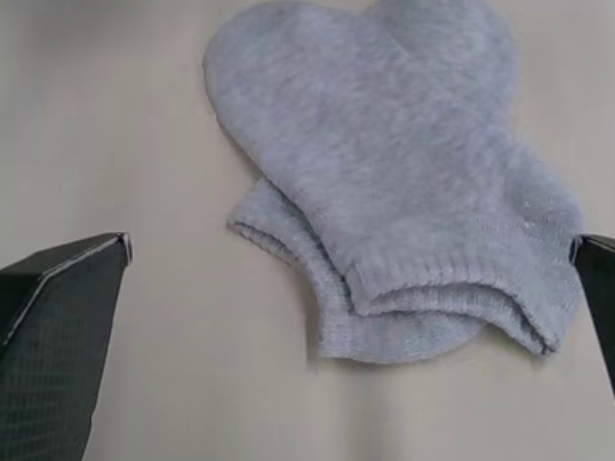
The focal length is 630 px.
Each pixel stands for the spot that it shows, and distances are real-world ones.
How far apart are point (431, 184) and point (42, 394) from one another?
16.6 cm

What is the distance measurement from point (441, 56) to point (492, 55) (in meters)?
0.022

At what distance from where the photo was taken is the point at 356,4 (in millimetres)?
275

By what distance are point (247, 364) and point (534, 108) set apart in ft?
0.465

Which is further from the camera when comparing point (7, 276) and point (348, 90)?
point (348, 90)

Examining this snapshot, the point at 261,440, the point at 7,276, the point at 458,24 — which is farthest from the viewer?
the point at 458,24

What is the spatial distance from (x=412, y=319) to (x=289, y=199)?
6.0cm

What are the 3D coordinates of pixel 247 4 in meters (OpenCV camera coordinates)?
(-0.028, -0.104, 0.282)

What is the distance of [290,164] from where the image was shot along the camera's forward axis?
225 mm

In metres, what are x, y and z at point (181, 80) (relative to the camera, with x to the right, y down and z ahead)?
(-0.053, -0.063, 0.261)

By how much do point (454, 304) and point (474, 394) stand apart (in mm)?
27

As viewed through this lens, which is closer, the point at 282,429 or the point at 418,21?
the point at 282,429

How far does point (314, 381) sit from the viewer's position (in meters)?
0.192

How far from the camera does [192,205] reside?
8.97 inches

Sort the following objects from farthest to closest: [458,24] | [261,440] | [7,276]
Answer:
[458,24], [261,440], [7,276]

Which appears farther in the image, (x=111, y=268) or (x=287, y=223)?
(x=287, y=223)

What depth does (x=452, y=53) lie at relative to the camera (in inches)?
9.73

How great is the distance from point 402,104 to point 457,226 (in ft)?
0.182

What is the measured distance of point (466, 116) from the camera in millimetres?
230

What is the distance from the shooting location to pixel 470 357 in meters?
0.190

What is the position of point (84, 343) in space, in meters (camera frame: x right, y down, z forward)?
(-0.030, 0.015, 0.086)

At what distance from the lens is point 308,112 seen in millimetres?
235

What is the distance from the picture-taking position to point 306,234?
0.212 metres
